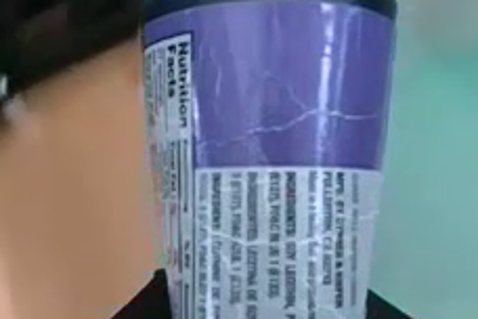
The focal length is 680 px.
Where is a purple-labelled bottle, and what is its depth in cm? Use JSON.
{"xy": [267, 240], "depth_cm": 7.5}
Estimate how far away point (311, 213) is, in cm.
7.6
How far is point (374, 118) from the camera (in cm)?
7.9
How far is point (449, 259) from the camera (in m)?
0.274
